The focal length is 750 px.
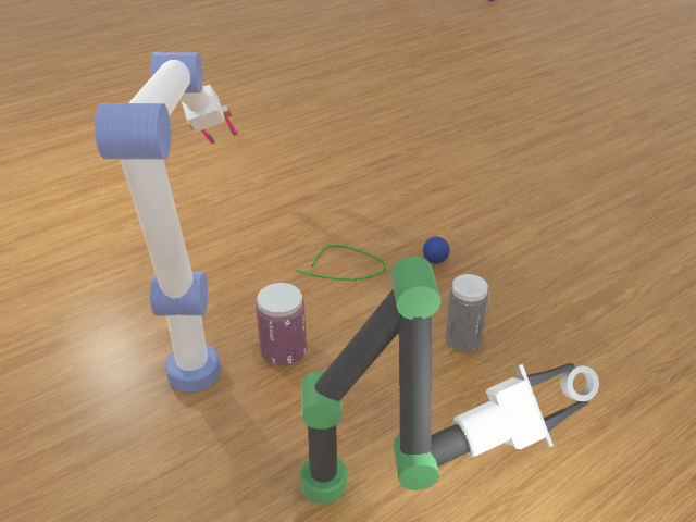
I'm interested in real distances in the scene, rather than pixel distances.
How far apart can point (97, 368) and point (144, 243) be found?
1.232ft

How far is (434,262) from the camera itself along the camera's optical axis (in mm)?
1551

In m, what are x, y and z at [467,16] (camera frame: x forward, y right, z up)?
(2.739, 0.438, 0.897)

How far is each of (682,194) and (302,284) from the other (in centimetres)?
95.8

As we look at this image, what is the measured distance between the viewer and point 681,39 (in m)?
2.57

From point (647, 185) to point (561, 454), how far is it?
894mm

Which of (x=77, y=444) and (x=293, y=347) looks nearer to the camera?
(x=77, y=444)

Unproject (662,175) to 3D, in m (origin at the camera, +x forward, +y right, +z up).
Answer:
(1.853, 0.785, 0.213)

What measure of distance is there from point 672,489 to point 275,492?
1.975 ft

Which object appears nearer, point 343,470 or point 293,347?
point 343,470

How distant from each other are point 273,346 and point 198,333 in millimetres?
136

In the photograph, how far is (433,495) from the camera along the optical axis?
112.2 cm

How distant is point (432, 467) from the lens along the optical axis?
952 millimetres

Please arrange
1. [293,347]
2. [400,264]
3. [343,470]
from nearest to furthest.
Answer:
[400,264] < [343,470] < [293,347]

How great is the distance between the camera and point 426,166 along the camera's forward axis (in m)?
1.89

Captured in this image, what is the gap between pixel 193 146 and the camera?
197.0cm

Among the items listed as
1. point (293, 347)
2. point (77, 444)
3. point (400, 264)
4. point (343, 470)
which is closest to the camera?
point (400, 264)

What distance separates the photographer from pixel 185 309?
3.878 feet

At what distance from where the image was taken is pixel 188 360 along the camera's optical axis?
126.3cm

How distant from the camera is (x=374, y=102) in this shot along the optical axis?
217.5 cm

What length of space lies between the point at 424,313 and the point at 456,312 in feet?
1.40

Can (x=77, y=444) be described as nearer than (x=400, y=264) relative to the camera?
No

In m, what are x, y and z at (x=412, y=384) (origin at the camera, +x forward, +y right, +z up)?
(0.929, 0.081, -0.154)
